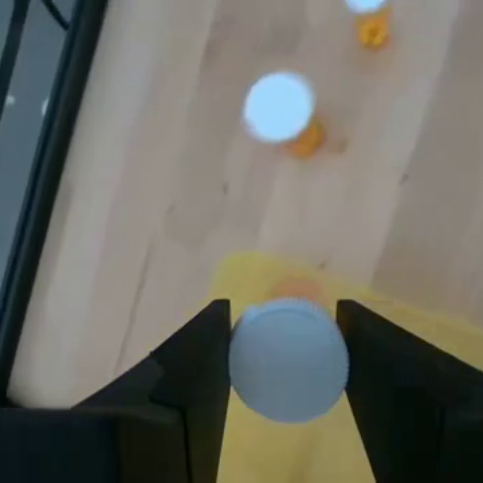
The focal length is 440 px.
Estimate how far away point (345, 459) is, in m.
0.32
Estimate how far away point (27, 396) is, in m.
0.42
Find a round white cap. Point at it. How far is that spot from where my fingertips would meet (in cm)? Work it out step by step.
Where the fingertips would meet: at (286, 321), depth ≈ 11.0 cm
Round white cap: at (289, 364), depth ≈ 9.3 cm
Ahead = object depth - fingertip depth = 9.3 - 11.0 = -1.7 cm
Right of the fingertips ≈ -0.1 cm
Down from the fingertips ≈ 0.6 cm
Distance = sqrt(ahead^2 + right^2 + down^2) = sqrt((-1.7)^2 + (-0.1)^2 + 0.6^2) = 1.8 cm
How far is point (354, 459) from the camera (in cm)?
31.9
